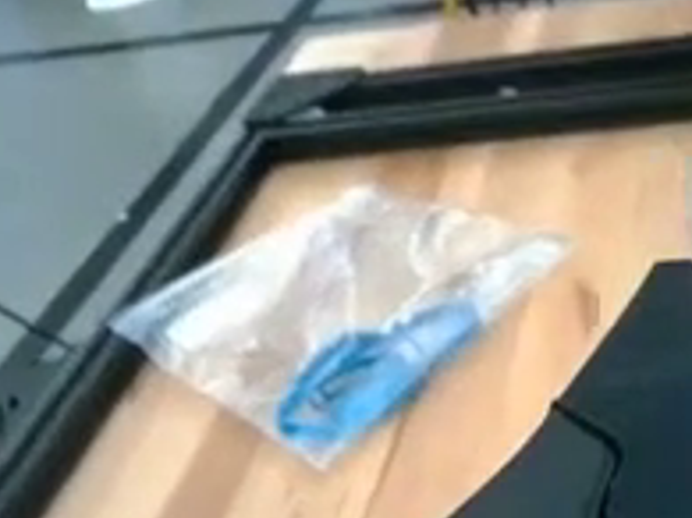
* **pixel [115, 381] z distance from camera:** 57 cm
* **depth reading for pixel [140, 349]:** 58 cm
* **pixel [306, 58] depth:** 83 cm
* **distance from camera to pixel [331, 516]:** 46 cm
* **pixel [576, 317] camera distance:** 51 cm
* **Distance (pixel [576, 317], pixel [306, 58]):** 38 cm
* **pixel [509, 338] depth:** 51 cm
